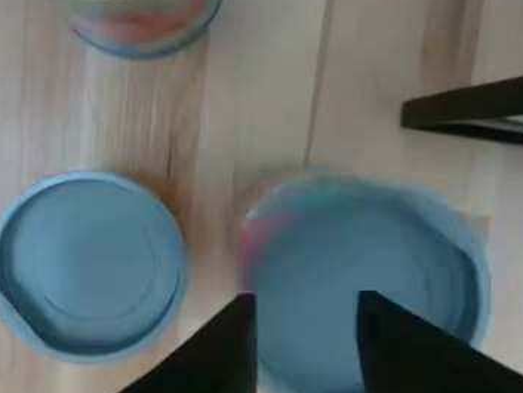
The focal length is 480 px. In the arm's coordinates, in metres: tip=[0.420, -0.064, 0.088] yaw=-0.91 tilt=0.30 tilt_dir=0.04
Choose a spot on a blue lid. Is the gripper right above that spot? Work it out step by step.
Blue lid: at (88, 248)
Going straight down, the gripper lands at: (294, 300)
Offset right in the picture ≈ -0.059 m
Offset up in the picture ≈ 0.008 m
Picture right, in the arm's axes = (cos(yaw), sin(yaw)) = (cos(-0.91), sin(-0.91)) = (0.614, -0.790)
Picture up, in the arm's axes = (-sin(yaw), cos(yaw)) = (0.790, 0.614)
Move = offset right × picture right + offset up × picture up = -0.059 × (0.614, -0.790) + 0.008 × (0.790, 0.614) = (-0.030, 0.052) m
Target = tip + move = (0.420, -0.064) + (-0.030, 0.052) = (0.390, -0.012) m
Length of the move = √((-0.030)² + 0.052²) = 0.060 m
Lined up (within 0.02 m)? 0.060 ≥ 0.02, so no
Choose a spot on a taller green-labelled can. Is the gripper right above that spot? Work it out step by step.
Taller green-labelled can: at (144, 2)
Going straight down, the gripper lands at: (294, 300)
Offset right in the picture ≈ -0.035 m
Offset up in the picture ≈ 0.073 m
Picture right, in the arm's axes = (cos(yaw), sin(yaw)) = (cos(-0.91), sin(-0.91)) = (0.614, -0.790)
Picture up, in the arm's axes = (-sin(yaw), cos(yaw)) = (0.790, 0.614)
Move = offset right × picture right + offset up × picture up = -0.035 × (0.614, -0.790) + 0.073 × (0.790, 0.614) = (0.036, 0.072) m
Target = tip + move = (0.420, -0.064) + (0.036, 0.072) = (0.456, 0.008) m
Length of the move = √(0.036² + 0.072²) = 0.080 m
Lined up (within 0.02 m)? 0.080 ≥ 0.02, so no
